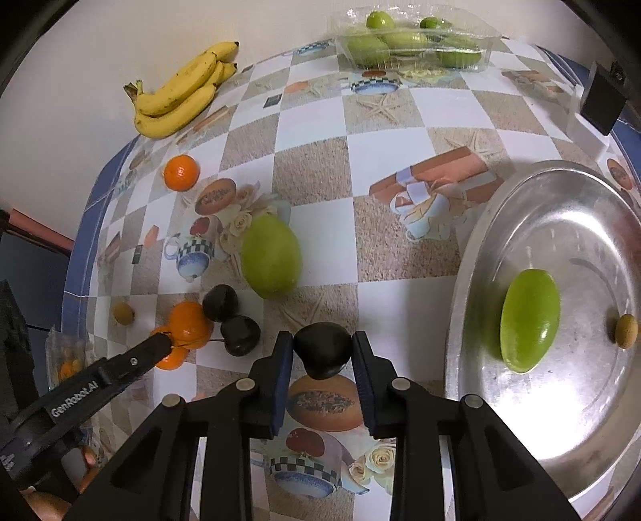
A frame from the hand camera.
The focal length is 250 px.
camera to the dark plum at column 322, row 354 distance pls
Options: 57 millimetres | 115 millimetres
115 millimetres
Camera distance of pixel column 504, row 398?
Options: 332 millimetres | 184 millimetres | 103 millimetres
103 millimetres
Along the optical axis, what's the offset from the green mango at column 528, row 326 to pixel column 152, row 172?
Options: 196 millimetres | 343 millimetres | 64 millimetres | 112 millimetres
196 millimetres
Say whether the steel plate at column 473, row 280 is located less than 50 millimetres from the camera that shot this.
Options: No | Yes
No
Distance of pixel column 318, row 449 from the lens?
Options: 131 millimetres | 91 millimetres
131 millimetres
From where the camera is, is pixel column 227, row 95 the more distant one compared to pixel column 170, row 357?
Options: Yes | No
Yes
